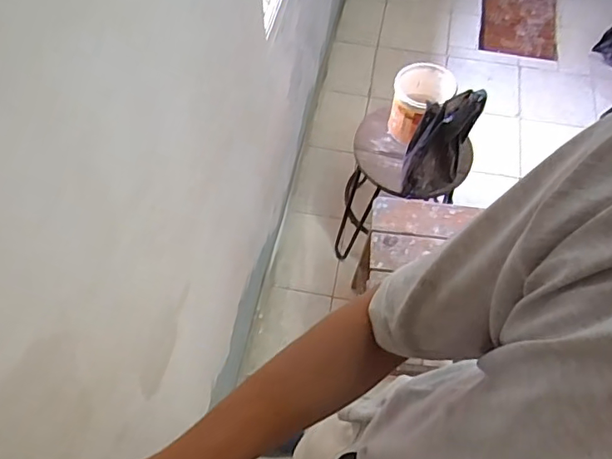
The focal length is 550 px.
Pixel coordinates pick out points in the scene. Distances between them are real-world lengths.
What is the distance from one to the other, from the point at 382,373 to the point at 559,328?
229 millimetres

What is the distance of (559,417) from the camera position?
10.35 inches

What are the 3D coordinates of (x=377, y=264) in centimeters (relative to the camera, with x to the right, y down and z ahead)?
(16.3, 8.0, 125.4)

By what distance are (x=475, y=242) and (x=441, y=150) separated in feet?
3.453

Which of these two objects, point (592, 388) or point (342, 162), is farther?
point (342, 162)

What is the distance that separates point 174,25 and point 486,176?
4.155 ft

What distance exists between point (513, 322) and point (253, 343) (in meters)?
1.498

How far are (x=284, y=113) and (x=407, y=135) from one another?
0.385 metres

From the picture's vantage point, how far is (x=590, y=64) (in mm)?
2399

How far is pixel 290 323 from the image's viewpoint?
1.828 m

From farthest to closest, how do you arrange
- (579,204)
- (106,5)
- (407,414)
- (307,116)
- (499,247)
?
1. (307,116)
2. (106,5)
3. (407,414)
4. (499,247)
5. (579,204)

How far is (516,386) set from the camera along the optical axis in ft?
0.991

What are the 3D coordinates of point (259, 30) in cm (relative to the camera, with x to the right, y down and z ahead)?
(-10.9, -46.1, 127.8)

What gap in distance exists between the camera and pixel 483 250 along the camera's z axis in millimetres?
350

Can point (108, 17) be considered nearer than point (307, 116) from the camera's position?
Yes

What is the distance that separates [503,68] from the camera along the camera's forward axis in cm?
232.0

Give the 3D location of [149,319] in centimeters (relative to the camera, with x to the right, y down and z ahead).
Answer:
(-26.9, 15.5, 94.8)

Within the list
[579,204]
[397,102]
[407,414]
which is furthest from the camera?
[397,102]

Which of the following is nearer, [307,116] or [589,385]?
[589,385]

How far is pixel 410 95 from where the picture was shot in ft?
4.973

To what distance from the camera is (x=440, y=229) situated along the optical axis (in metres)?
1.278

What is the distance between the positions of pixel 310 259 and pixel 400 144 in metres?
0.564

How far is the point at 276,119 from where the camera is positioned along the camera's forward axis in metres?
1.548
